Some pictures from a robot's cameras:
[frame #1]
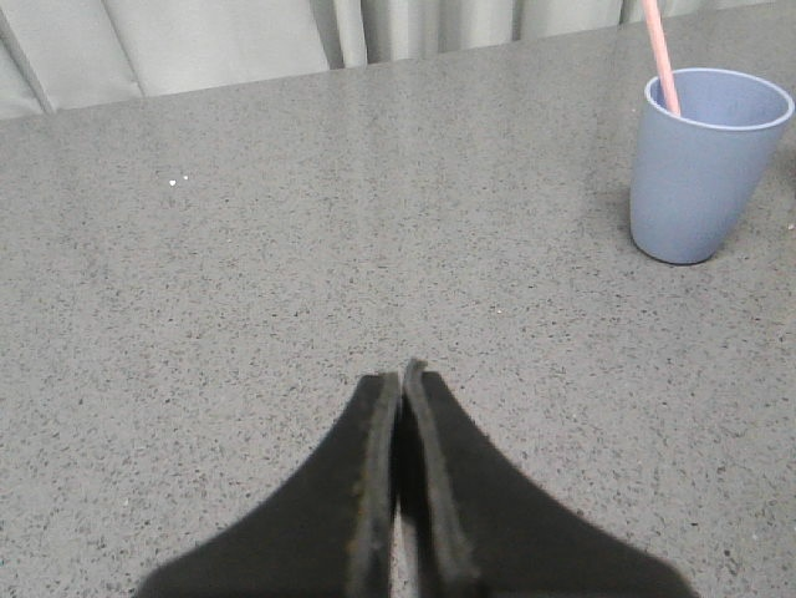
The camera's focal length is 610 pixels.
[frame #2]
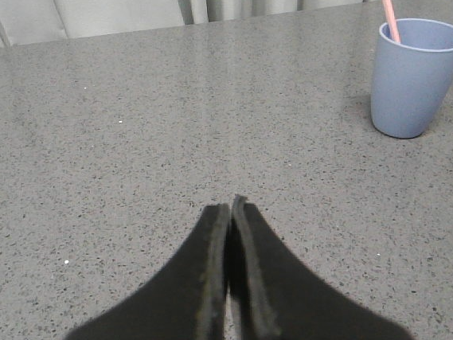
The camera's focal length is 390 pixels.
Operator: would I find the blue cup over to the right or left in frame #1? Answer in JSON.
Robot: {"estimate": "right"}
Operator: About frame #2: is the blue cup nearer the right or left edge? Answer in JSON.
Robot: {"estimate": "right"}
